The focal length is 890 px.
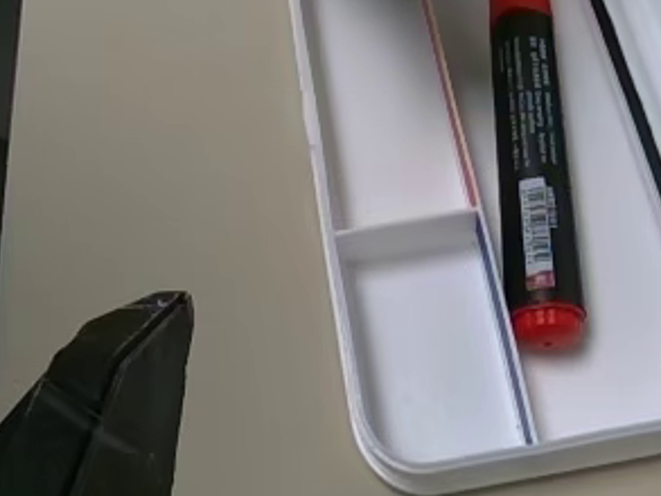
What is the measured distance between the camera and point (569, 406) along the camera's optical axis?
20.0 centimetres

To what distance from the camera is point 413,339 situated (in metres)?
0.212

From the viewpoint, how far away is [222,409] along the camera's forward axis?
0.211 m

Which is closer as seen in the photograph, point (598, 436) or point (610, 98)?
point (598, 436)

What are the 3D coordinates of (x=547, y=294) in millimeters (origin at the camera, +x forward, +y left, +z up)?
(201, -50, -11)

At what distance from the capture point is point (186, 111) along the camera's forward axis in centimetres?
25.3

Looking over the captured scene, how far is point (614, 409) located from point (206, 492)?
9.5 centimetres

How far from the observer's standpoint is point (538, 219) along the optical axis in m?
0.210

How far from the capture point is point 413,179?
23.2 cm

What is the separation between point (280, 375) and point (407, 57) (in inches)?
3.83

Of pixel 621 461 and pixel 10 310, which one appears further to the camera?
pixel 10 310

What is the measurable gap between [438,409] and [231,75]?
115 millimetres

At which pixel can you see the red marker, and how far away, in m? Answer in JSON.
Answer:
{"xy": [529, 163], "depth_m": 0.218}

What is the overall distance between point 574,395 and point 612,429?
1.3cm

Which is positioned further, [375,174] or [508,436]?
[375,174]

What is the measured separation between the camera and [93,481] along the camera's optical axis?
0.291 feet

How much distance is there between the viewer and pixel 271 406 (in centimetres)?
21.0

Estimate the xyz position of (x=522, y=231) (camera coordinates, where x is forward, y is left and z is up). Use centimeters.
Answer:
(21.0, -4.6, 0.4)
